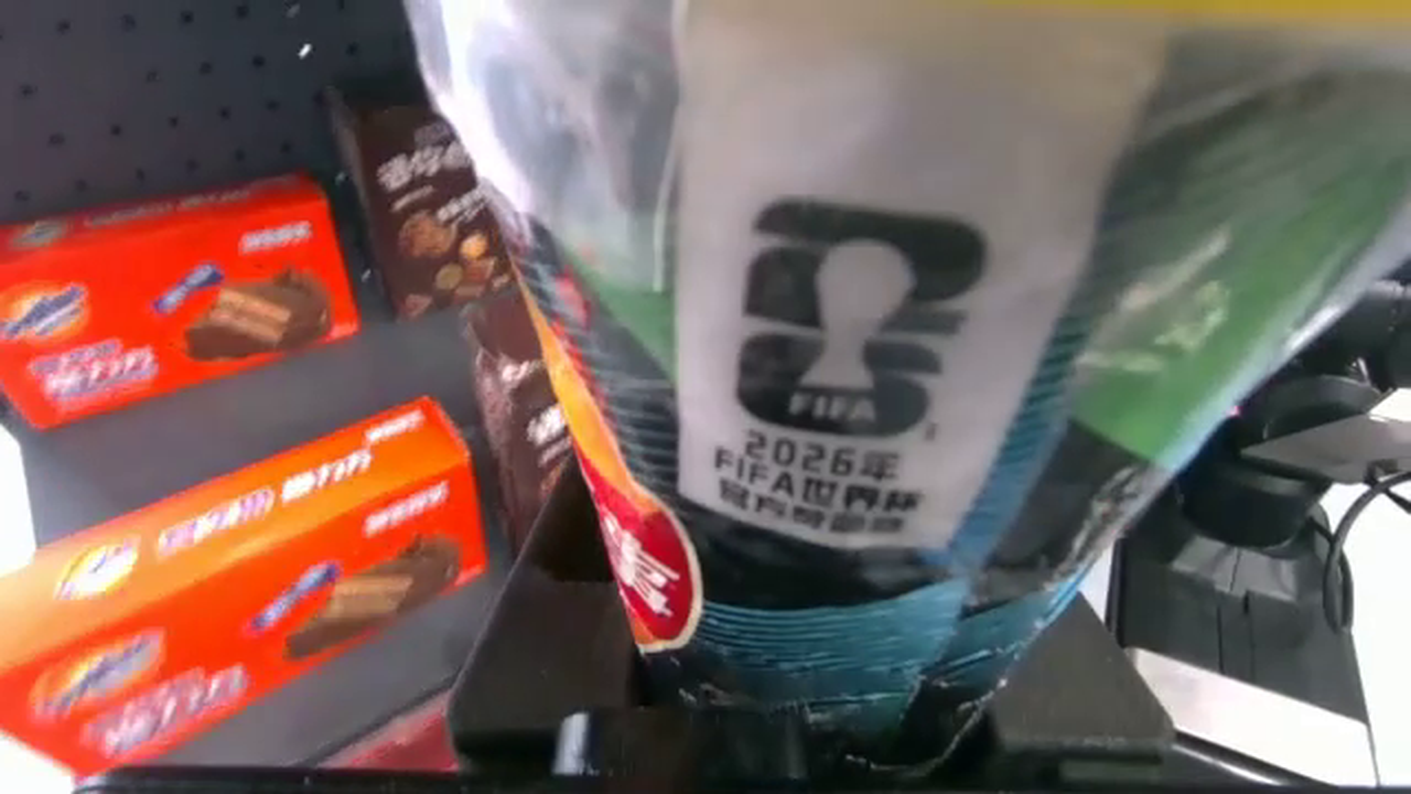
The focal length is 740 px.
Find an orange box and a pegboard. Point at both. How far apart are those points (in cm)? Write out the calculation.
Orange box: pixel (164, 290), depth ≈ 35.5 cm
Pegboard: pixel (159, 89), depth ≈ 33.6 cm
Difference across the image ≈ 9.0 cm
Depth difference = 35.5 − 33.6 = 1.9 cm
Distance = √(difference across the image² + depth difference²) = √(9.0² + 1.9²) = 9.2 cm
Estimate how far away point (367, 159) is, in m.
0.37
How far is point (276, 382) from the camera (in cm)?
41.2
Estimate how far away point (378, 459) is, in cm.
26.2
